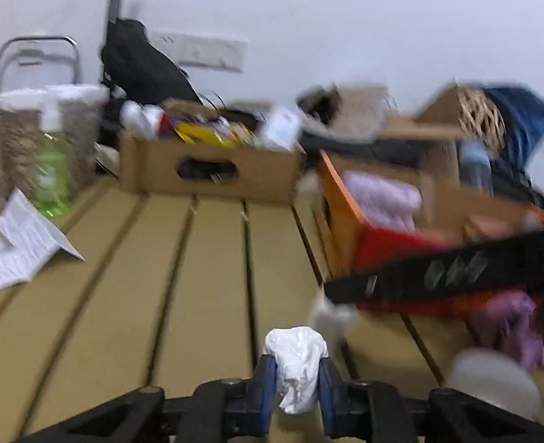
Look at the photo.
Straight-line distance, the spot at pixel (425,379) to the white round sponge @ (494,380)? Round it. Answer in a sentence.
That's roughly 5 centimetres.
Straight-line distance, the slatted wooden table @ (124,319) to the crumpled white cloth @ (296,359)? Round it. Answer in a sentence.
That's roughly 13 centimetres.
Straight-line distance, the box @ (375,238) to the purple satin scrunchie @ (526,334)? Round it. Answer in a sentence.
That's roughly 13 centimetres.
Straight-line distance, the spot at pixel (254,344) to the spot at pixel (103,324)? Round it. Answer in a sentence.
That's roughly 10 centimetres.
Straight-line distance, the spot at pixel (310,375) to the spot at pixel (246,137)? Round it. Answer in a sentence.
That's roughly 35 centimetres.
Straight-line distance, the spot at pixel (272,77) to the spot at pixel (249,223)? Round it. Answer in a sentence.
That's roughly 69 centimetres.
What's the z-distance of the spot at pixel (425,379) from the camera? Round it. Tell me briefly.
Looks like 20 centimetres.
